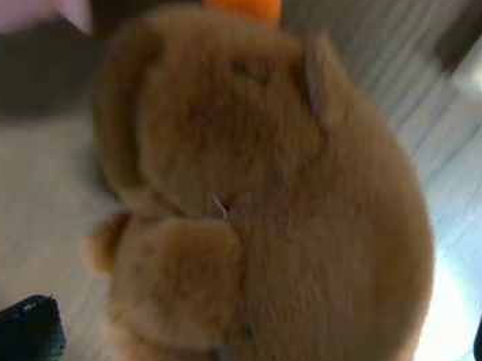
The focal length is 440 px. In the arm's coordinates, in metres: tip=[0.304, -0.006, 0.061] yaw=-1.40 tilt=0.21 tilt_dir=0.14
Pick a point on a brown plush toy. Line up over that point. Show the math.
Brown plush toy: pixel (264, 252)
Spot straight below the gripper: (262, 336)
Error right in the image ~ 0.001 m
Error up in the image ~ 0.020 m
Image right, in the arm's axes = (cos(yaw), sin(yaw)) = (cos(-1.40), sin(-1.40)) = (0.170, -0.985)
Image up, in the arm's axes = (-sin(yaw), cos(yaw)) = (0.985, 0.170)
Move = error right * image right + error up * image up = 0.001 * (0.170, -0.985) + 0.020 * (0.985, 0.170) = (0.020, 0.002) m
New position = tip + move = (0.304, -0.006) + (0.020, 0.002) = (0.324, -0.004) m
Distance to move = sqrt(0.020**2 + 0.002**2) = 0.02010 m
Lined up to begin with (within 0.02 m)? 0.02010 >= 0.02, so no
